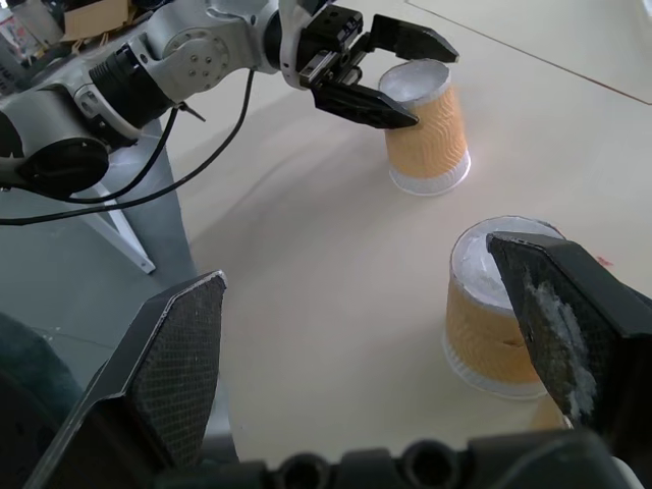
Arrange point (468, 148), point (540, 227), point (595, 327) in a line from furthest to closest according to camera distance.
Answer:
point (468, 148) > point (540, 227) > point (595, 327)

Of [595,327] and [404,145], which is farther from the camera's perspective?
[404,145]

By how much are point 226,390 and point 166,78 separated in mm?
240

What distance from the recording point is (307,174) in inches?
15.91

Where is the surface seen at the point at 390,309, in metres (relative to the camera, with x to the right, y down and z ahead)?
(0.049, 0.045, 0.282)

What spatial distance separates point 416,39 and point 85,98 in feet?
0.87

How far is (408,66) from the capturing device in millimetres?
304

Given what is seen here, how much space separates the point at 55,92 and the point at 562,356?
1.209ft

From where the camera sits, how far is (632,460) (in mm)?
61

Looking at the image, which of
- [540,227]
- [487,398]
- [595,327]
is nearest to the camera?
[595,327]

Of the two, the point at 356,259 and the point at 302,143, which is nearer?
the point at 356,259

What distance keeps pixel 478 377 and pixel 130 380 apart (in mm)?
213

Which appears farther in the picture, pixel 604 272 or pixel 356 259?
pixel 356 259

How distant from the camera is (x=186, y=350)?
7.7 centimetres

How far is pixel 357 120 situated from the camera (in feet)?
1.00

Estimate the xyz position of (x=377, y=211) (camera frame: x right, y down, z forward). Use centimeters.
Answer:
(4.9, -2.8, 34.5)

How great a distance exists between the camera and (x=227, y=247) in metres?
0.37

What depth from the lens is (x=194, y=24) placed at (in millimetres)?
296

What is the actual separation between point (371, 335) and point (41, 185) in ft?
0.91

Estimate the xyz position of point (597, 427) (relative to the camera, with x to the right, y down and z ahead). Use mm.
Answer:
(45, 30, 65)

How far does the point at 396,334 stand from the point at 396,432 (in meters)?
0.06

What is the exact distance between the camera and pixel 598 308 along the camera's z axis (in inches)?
2.44

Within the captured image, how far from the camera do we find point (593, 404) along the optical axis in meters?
0.07
